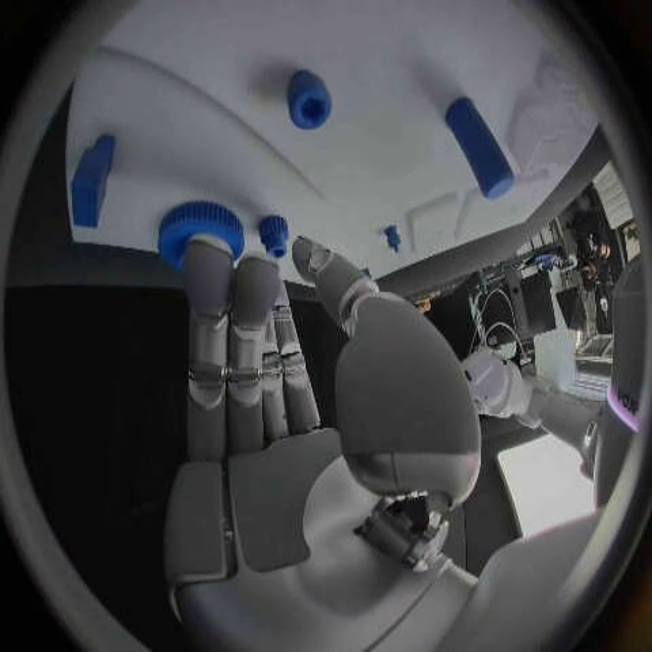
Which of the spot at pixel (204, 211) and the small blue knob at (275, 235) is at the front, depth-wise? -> spot at pixel (204, 211)
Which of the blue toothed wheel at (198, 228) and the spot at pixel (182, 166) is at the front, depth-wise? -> spot at pixel (182, 166)
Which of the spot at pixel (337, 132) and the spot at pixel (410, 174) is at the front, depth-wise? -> spot at pixel (337, 132)
